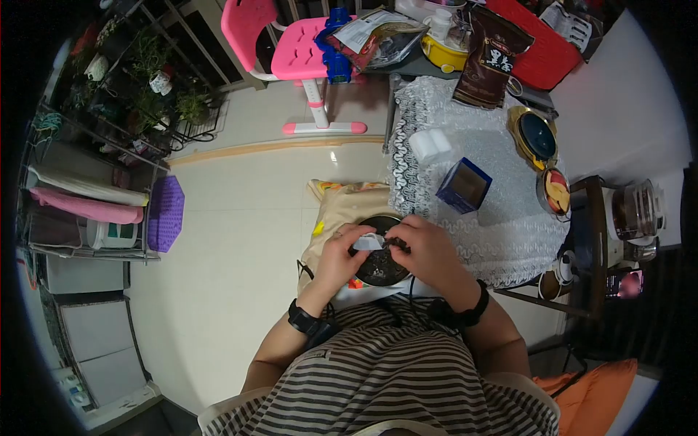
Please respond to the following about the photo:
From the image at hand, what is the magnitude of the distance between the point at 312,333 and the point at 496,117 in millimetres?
684

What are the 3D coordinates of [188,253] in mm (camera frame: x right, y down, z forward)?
(-992, 199, 1032)

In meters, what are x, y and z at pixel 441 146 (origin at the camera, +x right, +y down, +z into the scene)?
(0.177, -0.153, 0.431)

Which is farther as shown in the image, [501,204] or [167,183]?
[167,183]

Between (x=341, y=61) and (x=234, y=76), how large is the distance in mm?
849

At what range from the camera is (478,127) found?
1.580 ft

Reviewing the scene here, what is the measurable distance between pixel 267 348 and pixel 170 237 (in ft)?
3.973

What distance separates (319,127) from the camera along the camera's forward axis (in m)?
0.962

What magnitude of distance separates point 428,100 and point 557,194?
42.3cm

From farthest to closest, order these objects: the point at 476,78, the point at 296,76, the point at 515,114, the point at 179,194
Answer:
the point at 179,194 > the point at 296,76 > the point at 515,114 > the point at 476,78

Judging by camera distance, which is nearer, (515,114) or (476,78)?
(476,78)

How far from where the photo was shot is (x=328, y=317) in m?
0.424

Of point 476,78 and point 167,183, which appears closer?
point 476,78

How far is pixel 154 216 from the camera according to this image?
1.033 m

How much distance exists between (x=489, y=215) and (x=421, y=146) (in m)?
0.222

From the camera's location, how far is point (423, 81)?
503 millimetres

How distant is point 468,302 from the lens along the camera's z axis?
280 mm

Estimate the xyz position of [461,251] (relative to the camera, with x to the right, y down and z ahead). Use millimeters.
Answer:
(217, 68, 432)

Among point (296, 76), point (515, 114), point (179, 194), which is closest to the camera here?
point (515, 114)

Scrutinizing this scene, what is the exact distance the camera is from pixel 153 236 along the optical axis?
3.189 feet

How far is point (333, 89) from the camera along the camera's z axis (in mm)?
1056

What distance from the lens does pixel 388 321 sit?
406 millimetres

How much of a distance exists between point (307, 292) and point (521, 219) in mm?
514
